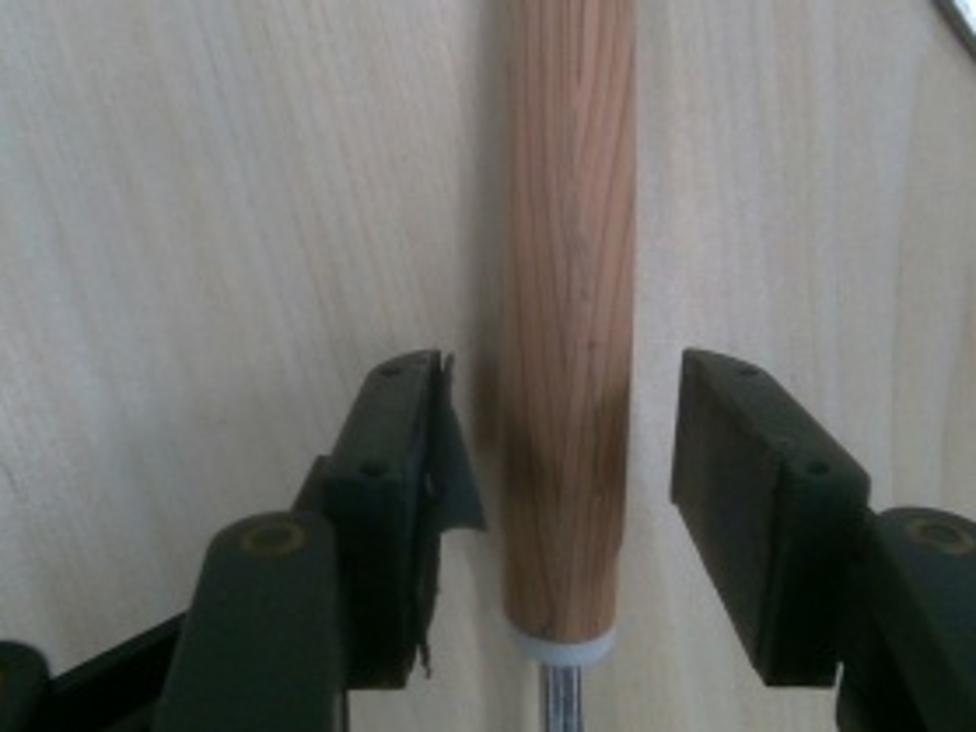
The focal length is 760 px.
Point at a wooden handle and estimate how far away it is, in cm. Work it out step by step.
Location: (564, 271)
Edge pixels: (509, 289), (632, 293)
Apparent size = √((632 - 509)² + (293 - 289)²) = 123 px
Physical size ≈ 1.5 cm
Distance from the camera = focal length · physical size / apparent size = 760 · 1.5 / 123 = 9.3 cm
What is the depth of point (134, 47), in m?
0.108
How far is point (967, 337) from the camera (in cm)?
13.8
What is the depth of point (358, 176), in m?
0.116
